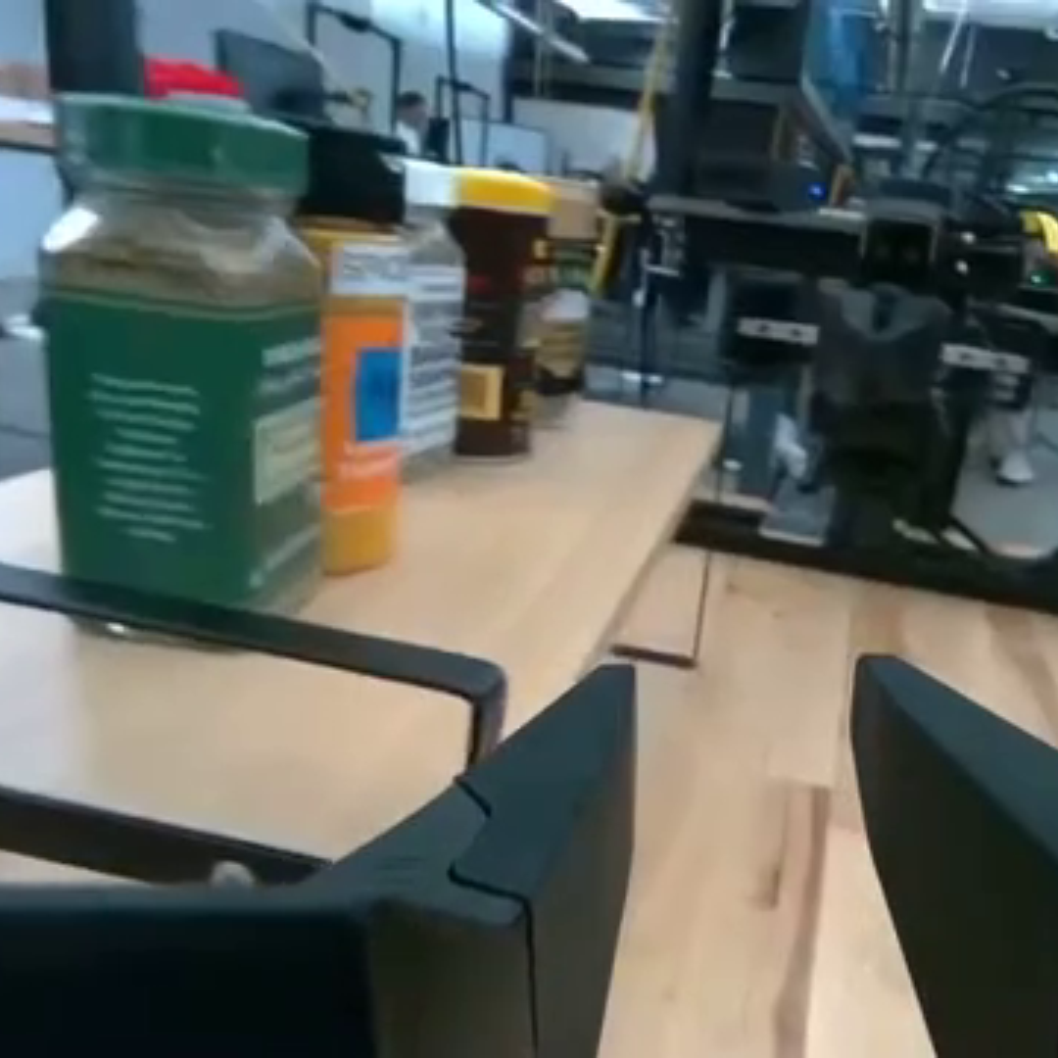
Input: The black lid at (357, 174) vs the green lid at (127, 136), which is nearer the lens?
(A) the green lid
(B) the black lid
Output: (A)
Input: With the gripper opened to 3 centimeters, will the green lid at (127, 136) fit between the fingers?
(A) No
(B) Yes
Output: (B)
